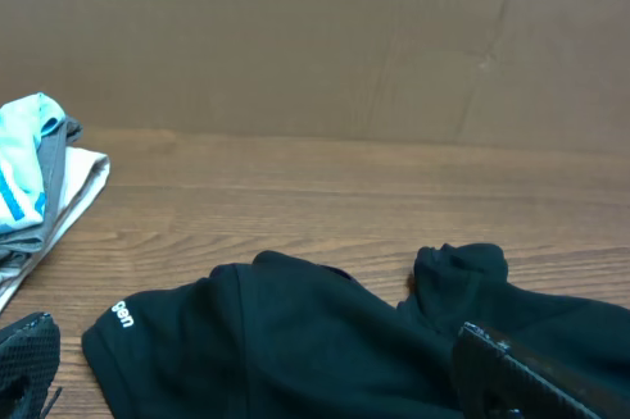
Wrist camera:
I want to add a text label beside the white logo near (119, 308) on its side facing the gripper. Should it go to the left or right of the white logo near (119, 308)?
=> right
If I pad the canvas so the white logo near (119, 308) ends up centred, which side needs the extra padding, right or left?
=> left
